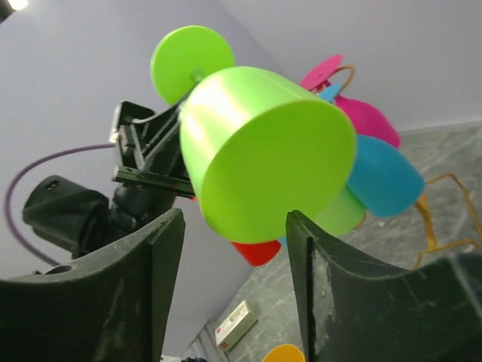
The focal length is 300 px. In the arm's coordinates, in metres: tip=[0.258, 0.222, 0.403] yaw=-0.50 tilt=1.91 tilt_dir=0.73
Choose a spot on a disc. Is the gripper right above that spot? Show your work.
Disc: at (193, 52)
Where the gripper would land: below the picture
Offset right in the picture ≈ 0.021 m
Offset up in the picture ≈ 0.135 m
Picture right, in the arm's axes = (cos(yaw), sin(yaw)) = (cos(-0.50), sin(-0.50)) = (0.878, -0.479)
Picture up, in the arm's axes = (-sin(yaw), cos(yaw)) = (0.479, 0.878)
Move = offset right · picture right + offset up · picture up = 0.021 · (0.878, -0.479) + 0.135 · (0.479, 0.878) = (0.083, 0.108) m
New position = tip + move = (0.258, 0.222) + (0.083, 0.108) = (0.341, 0.330) m
Length of the move = √(0.083² + 0.108²) = 0.136 m
Lined up (within 0.02 m)? 0.136 ≥ 0.02, so no
